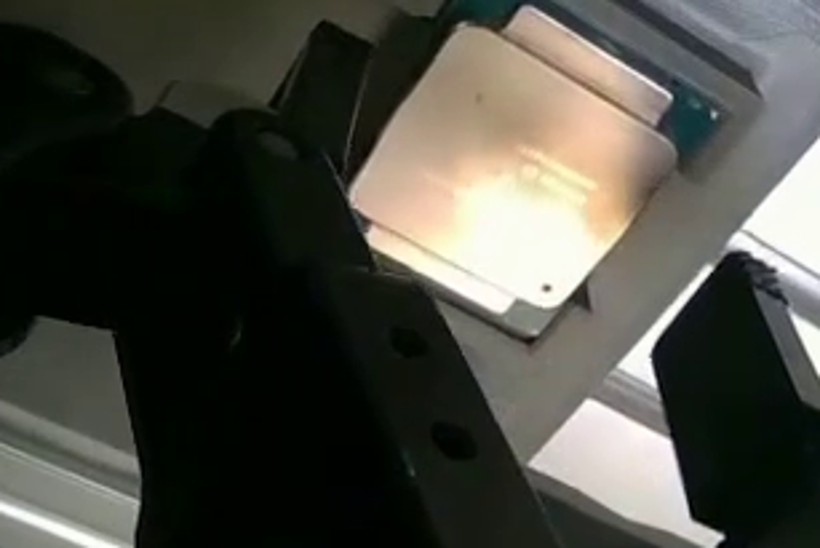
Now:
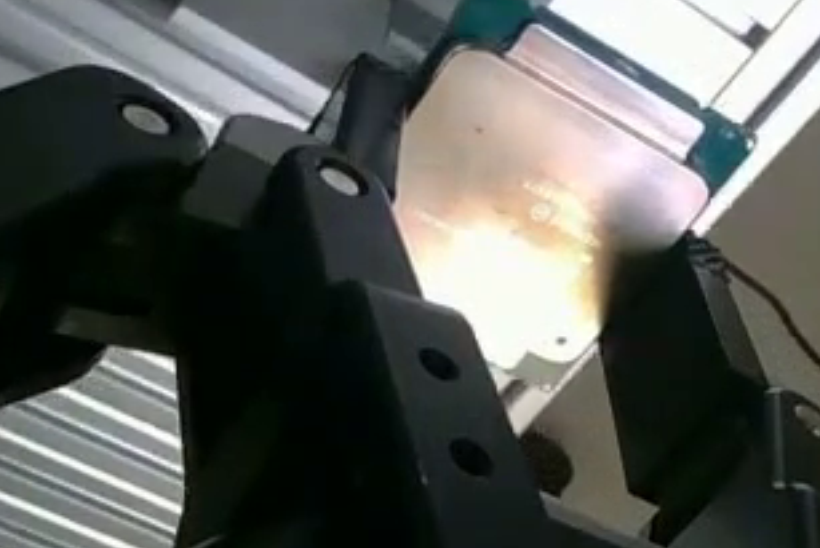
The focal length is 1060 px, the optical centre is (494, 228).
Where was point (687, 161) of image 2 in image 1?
moved
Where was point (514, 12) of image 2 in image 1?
moved
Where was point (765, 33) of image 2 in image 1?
out of view
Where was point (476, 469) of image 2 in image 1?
on the gripper
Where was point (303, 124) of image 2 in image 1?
hidden
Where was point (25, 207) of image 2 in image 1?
on the gripper
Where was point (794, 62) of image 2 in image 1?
out of view
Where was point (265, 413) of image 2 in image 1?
on the gripper
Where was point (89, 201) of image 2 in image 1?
on the gripper
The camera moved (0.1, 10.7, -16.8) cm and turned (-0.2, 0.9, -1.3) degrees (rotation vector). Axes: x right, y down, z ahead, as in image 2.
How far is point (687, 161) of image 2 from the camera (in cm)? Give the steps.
In image 1: it moved, so can't triangulate
Estimated depth ≈ 14.0 cm
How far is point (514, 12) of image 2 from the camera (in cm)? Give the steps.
In image 1: it moved, so can't triangulate
Estimated depth ≈ 13.1 cm
